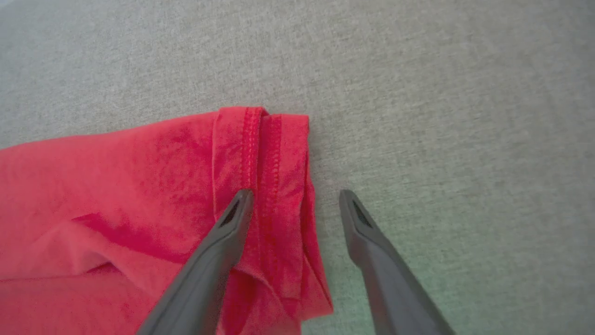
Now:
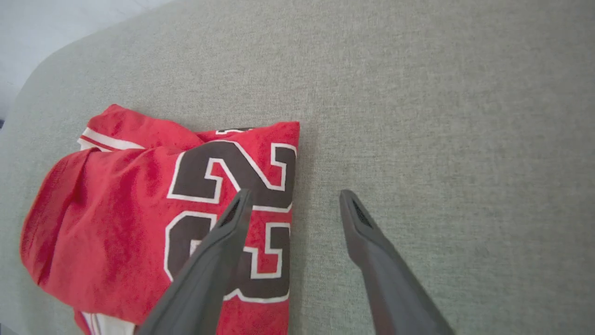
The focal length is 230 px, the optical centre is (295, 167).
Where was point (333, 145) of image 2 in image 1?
[149, 117]
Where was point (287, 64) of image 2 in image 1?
[103, 38]
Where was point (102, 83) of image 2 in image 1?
out of view
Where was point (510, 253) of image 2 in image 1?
[333, 192]
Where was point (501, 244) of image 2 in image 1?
[323, 184]
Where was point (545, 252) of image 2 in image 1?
[368, 182]
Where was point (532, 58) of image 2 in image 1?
out of view
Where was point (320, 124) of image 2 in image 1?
[134, 97]
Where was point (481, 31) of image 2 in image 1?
out of view
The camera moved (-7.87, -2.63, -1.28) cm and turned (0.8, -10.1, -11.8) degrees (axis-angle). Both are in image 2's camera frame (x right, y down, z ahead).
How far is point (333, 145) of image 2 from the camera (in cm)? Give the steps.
Match in image 1: (149, 117)
Lens distortion: small
Corrected for the turn = (149, 117) rotated by (-0.8, 10.1, 11.8) degrees = (212, 102)
Parallax in x = 212 - 333 = -121 px
Pixels from centre = 212 - 295 = -83 px
Depth = (focal length * move right - pixels from centre * move ahead) / parallax = (230 * (-7.87) - (-83) * (-1.28)) / (-121) = (-1810.1 - 106.24) / (-121) = -1916.34 / (-121) = 15.8 cm
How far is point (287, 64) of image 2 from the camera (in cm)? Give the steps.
Match in image 1: (103, 38)
Lens distortion: too large to triangulate
Depth by eye: about 19.2 cm
